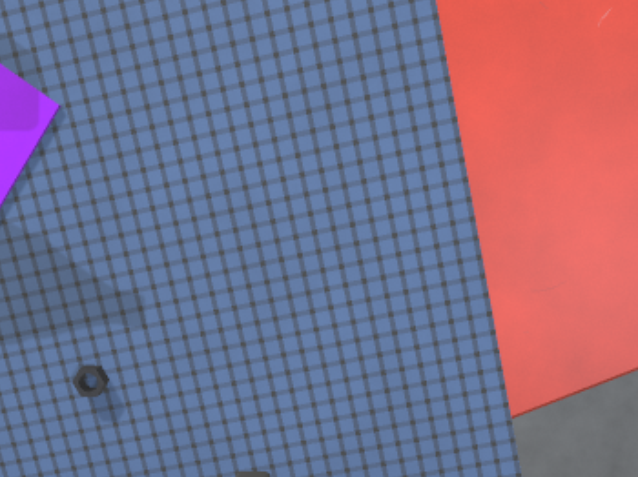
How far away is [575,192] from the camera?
0.958ft

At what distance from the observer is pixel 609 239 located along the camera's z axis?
29.2 centimetres

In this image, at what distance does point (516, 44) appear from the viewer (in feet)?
0.954

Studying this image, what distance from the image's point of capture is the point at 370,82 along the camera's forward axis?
29.5 centimetres

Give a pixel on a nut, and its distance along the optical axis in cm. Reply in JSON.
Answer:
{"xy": [84, 386], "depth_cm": 30.5}

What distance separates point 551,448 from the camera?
3.976 ft

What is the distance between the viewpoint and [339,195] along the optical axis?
11.71 inches

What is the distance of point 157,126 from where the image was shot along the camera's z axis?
0.986ft
